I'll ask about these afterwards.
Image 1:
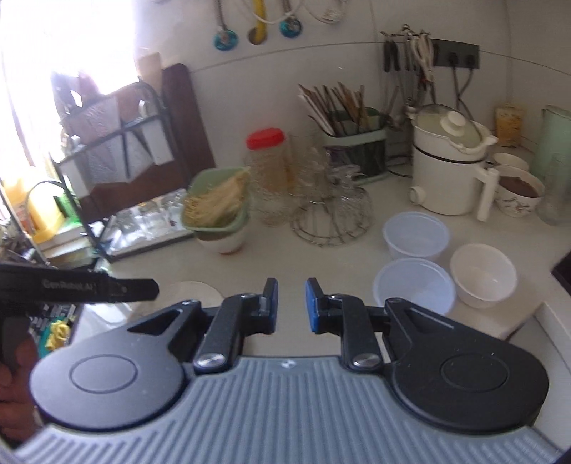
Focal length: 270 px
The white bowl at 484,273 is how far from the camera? around 0.353 meters
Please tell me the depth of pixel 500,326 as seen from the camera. around 0.275 meters
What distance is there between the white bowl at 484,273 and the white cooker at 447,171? around 0.205 meters
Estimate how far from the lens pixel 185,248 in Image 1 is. around 0.563 meters
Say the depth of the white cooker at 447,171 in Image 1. around 0.438 meters
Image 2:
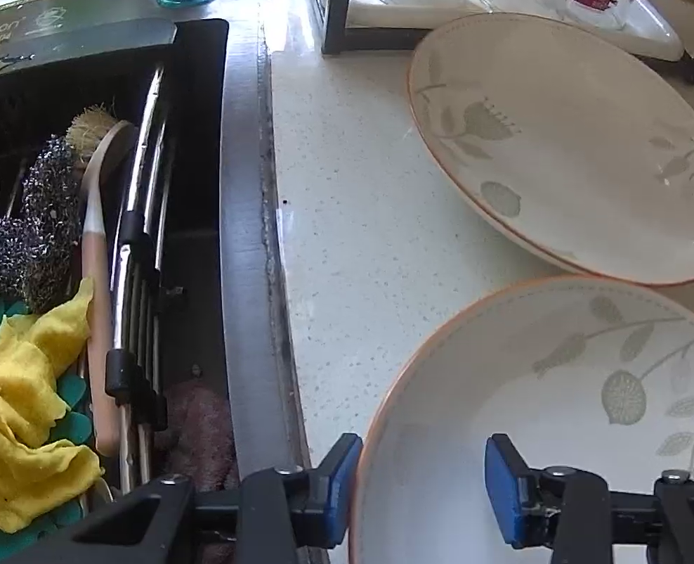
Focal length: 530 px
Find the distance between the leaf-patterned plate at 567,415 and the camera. around 0.178 meters
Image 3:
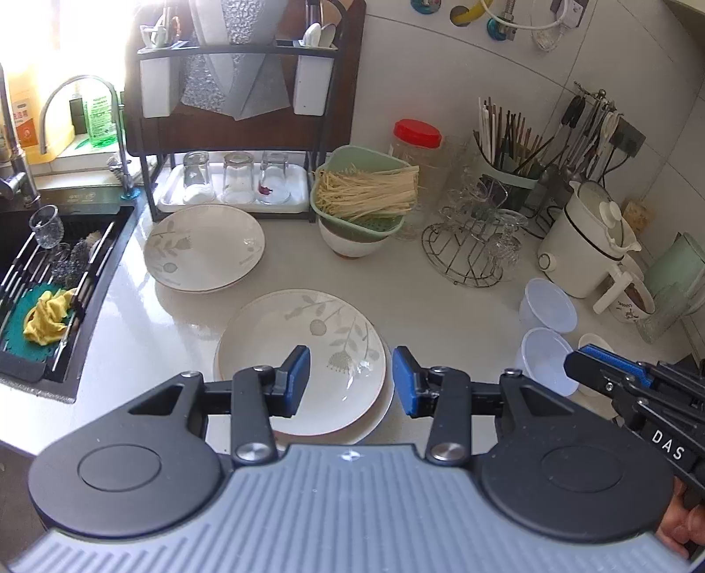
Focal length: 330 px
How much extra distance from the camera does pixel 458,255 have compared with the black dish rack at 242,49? around 0.256 meters
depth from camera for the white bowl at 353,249 around 0.478 meters
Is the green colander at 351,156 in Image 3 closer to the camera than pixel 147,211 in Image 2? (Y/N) N
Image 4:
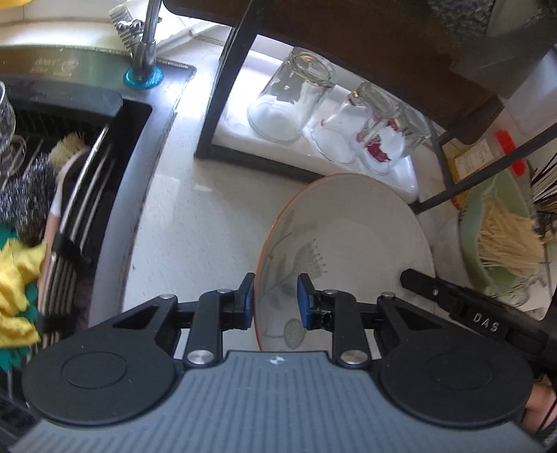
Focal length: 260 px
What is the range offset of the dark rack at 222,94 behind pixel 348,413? around 0.111 meters
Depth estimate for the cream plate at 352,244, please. around 0.203 meters
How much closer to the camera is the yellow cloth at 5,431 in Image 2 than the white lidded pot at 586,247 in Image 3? 0.311 meters
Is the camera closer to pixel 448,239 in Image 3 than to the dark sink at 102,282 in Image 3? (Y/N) N
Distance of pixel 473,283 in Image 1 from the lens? around 0.350 meters
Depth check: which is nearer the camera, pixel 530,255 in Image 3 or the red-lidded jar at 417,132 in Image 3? the red-lidded jar at 417,132 in Image 3
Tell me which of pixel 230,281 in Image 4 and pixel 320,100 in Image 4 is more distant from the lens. pixel 320,100 in Image 4
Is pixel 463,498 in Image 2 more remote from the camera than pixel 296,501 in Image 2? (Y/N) Y
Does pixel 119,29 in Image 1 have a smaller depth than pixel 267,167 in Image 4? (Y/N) N
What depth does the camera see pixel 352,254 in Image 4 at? around 0.203 meters
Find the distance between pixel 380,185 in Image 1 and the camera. around 0.636 meters
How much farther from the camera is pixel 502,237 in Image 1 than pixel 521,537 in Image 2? 0.316 meters
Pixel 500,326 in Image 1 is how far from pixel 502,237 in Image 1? around 0.217 meters
